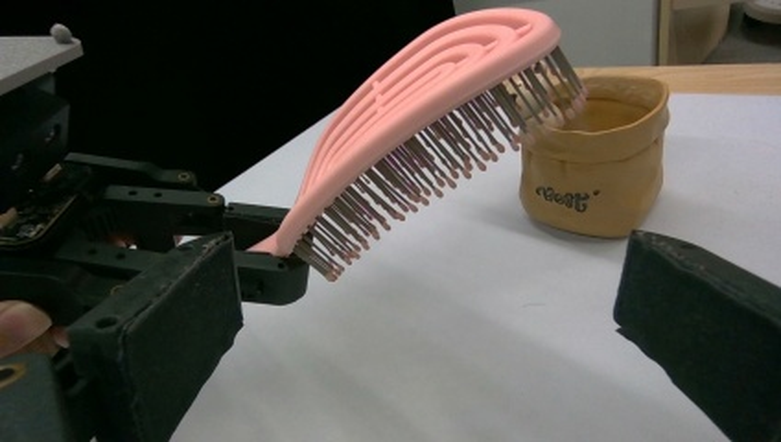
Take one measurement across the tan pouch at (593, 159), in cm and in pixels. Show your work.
Actual size ≈ 9.8 cm
Edge pixels: (585, 234), (602, 77)
Size in the image = √((602 - 585)² + (234 - 77)²) = 158 px
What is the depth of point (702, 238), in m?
0.22
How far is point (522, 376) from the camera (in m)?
0.20
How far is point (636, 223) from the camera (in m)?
0.23
